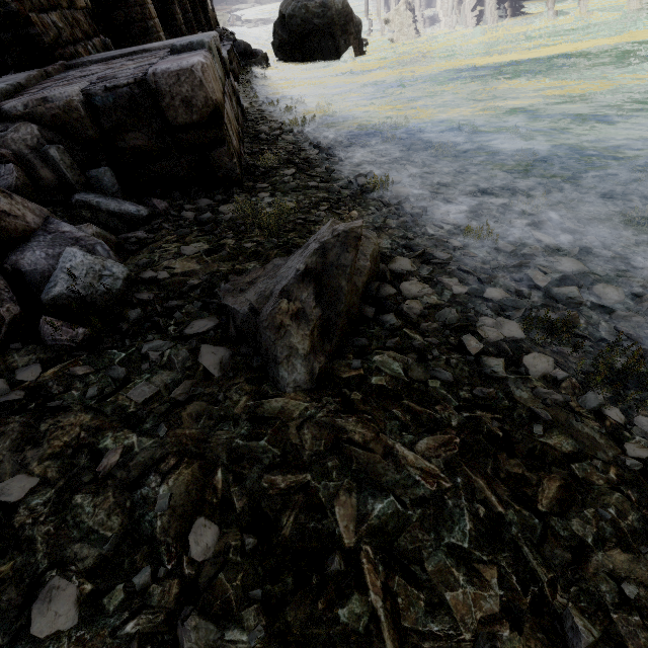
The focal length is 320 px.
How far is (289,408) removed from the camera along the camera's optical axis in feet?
5.12

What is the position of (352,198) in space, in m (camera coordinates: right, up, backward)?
(0.33, 1.43, -3.71)

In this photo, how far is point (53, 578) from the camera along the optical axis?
1023 millimetres

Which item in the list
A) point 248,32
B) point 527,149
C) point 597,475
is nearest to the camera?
point 597,475

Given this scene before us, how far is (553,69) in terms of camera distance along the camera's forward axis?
10.8 m

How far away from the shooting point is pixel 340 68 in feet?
57.0

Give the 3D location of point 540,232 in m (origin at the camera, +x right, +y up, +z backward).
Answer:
(2.08, 0.88, -3.11)

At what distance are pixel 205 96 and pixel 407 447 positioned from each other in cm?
369

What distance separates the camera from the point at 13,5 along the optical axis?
413 centimetres

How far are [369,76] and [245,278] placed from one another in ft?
52.3

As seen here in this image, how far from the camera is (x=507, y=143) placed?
5980 mm

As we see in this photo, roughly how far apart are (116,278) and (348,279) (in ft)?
5.06

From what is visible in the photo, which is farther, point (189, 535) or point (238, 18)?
point (238, 18)

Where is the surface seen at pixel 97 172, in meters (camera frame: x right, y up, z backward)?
(-2.20, 1.47, -3.15)

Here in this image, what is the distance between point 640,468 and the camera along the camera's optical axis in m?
1.39

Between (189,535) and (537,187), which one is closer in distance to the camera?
(189,535)

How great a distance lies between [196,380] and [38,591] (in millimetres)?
880

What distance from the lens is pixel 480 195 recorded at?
3.96 metres

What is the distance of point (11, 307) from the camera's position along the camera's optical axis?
1880 millimetres

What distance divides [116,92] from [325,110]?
684 cm

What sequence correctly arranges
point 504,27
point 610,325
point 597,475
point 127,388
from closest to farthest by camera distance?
point 597,475
point 127,388
point 610,325
point 504,27

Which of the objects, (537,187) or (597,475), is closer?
(597,475)

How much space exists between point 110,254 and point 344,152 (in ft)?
13.7
